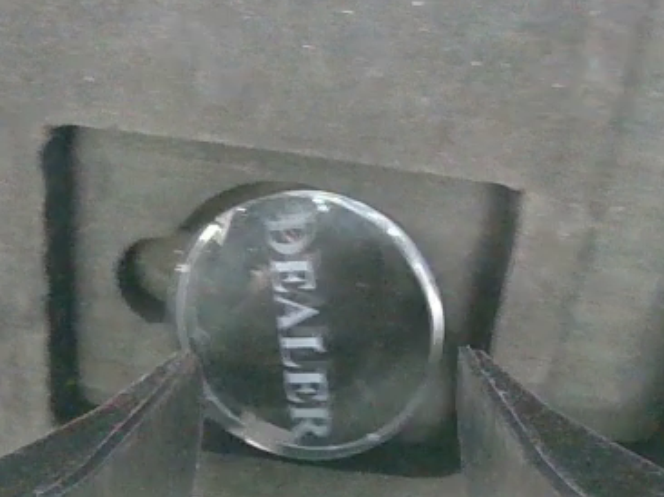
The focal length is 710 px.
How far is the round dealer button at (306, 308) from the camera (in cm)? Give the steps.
True size ≈ 6.1 cm
Edge pixels: (261, 196), (364, 451)
Size in the image = √((364 - 261)² + (451 - 196)²) = 275 px
Depth = focal length × true size / size in the image = 710 × 6.1 / 275 = 15.7 cm
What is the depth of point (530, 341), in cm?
14.7
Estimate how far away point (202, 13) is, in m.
0.12
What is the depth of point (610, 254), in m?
0.16
